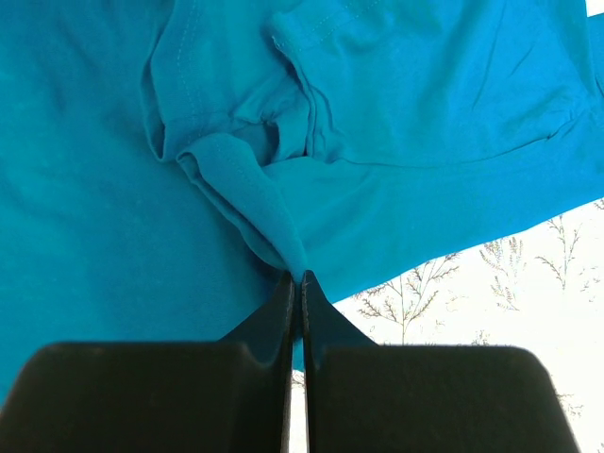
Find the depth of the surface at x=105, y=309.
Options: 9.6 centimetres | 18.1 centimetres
18.1 centimetres
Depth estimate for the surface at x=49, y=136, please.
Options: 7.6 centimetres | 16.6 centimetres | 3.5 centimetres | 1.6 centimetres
16.6 centimetres
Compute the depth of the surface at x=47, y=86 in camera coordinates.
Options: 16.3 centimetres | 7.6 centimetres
16.3 centimetres
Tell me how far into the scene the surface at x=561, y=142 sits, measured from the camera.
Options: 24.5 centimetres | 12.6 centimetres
24.5 centimetres
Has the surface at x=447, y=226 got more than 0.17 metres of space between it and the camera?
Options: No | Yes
Yes
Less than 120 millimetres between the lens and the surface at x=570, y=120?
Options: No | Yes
No
